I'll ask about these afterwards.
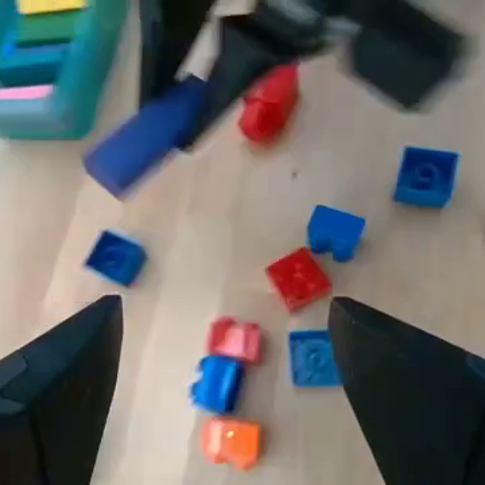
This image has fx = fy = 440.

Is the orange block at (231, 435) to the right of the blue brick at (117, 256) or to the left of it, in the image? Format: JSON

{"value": "right"}

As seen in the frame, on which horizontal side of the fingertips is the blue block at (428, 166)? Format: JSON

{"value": "right"}

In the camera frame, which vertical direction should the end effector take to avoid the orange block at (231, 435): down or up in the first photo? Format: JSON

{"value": "up"}

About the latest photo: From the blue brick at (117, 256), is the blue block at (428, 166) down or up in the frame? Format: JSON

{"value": "up"}

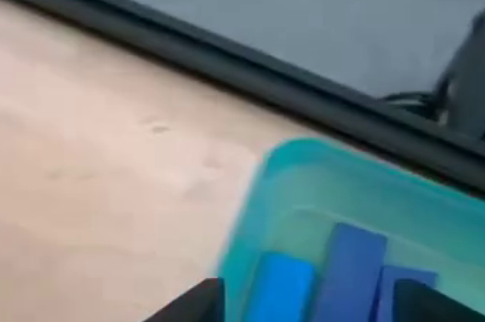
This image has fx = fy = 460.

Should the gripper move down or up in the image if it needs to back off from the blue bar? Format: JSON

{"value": "up"}

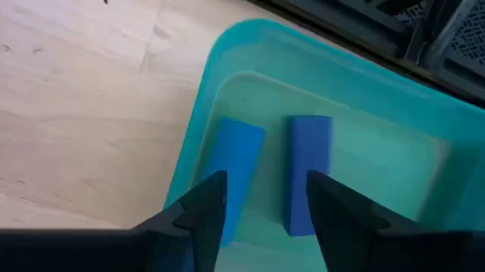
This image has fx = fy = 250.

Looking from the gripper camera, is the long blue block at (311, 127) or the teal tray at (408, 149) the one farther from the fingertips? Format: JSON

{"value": "teal tray"}

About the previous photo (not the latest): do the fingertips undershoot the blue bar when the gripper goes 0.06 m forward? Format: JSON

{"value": true}

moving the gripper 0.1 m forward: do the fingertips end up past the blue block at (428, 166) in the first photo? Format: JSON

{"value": false}

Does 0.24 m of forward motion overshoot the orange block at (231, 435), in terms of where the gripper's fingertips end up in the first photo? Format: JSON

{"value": true}

